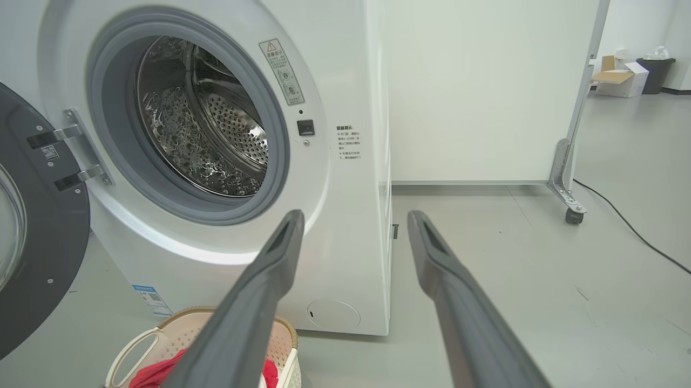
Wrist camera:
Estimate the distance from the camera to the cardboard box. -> Close to 83 inches.
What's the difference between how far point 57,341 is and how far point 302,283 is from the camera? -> Estimated 6 inches.
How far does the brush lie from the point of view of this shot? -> No brush in view, so I can't say.
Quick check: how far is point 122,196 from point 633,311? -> Roughly 43 inches in a straight line.
